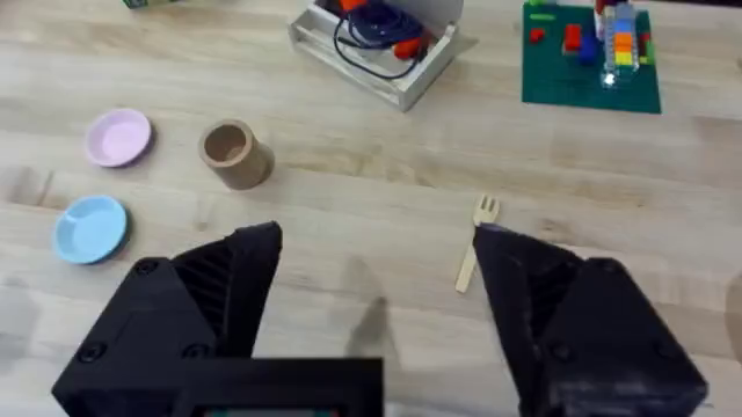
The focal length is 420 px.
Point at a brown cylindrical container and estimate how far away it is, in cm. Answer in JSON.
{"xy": [235, 155], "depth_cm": 47.6}
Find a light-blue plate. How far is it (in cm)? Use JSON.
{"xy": [91, 224], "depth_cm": 47.4}
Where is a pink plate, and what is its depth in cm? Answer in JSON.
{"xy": [119, 132], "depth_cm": 51.7}
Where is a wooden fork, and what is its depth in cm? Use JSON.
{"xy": [488, 206], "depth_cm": 46.2}
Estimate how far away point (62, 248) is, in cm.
45.8
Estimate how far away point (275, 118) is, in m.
0.520
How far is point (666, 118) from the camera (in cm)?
49.7
